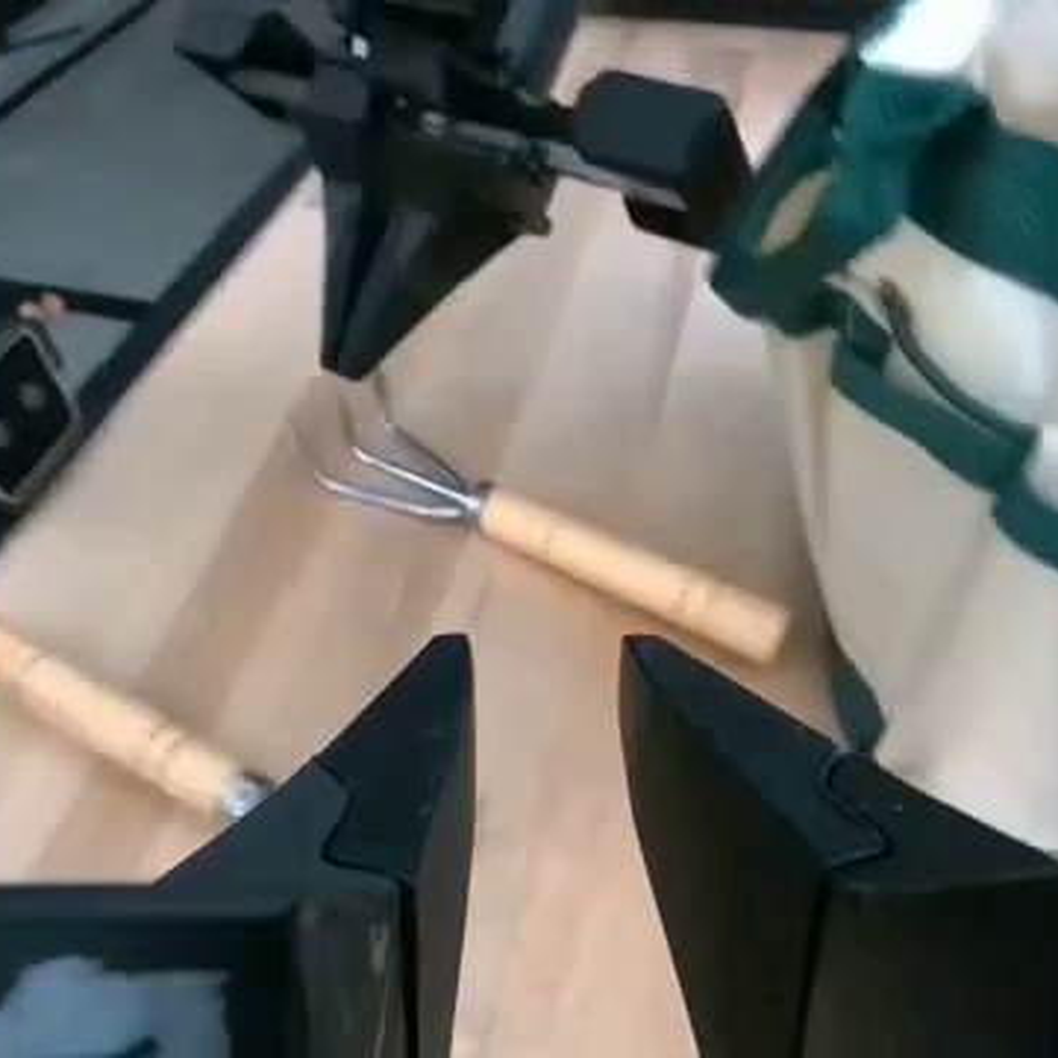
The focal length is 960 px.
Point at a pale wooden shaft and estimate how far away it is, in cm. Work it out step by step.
Pixel: (736, 618)
Edges: (483, 514), (784, 640)
Apparent span = √((784 − 483)² + (640 − 514)²) = 326 px
Physical span ≈ 9.5 cm
Distance from the camera = focal length × physical span ÷ apparent span = 960 × 9.5 ÷ 326 = 28.0 cm
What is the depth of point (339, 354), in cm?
30.3
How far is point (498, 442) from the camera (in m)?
0.324
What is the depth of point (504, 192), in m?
0.286
